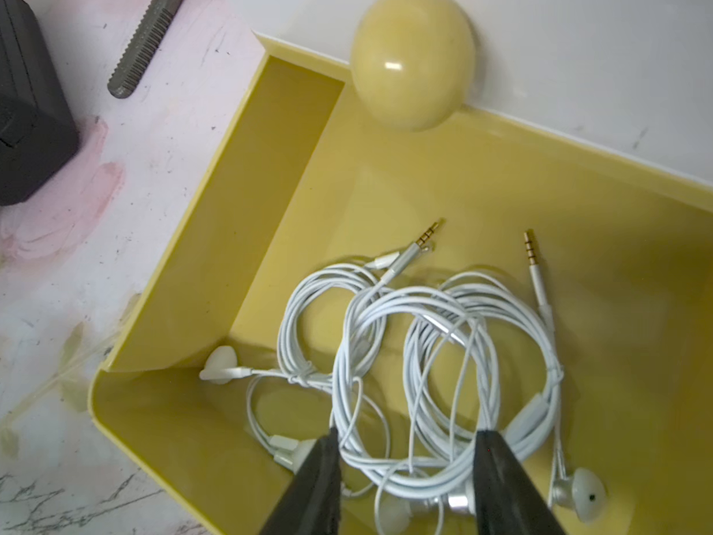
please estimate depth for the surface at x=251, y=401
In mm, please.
The surface at x=251, y=401 sits about 204 mm away.
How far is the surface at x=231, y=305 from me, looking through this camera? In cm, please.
Looks like 20.9 cm.
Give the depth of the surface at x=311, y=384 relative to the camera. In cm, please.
Its depth is about 18.8 cm.
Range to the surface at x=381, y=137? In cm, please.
Looks like 20.0 cm.
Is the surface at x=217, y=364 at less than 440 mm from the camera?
yes
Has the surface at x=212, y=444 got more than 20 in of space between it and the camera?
no
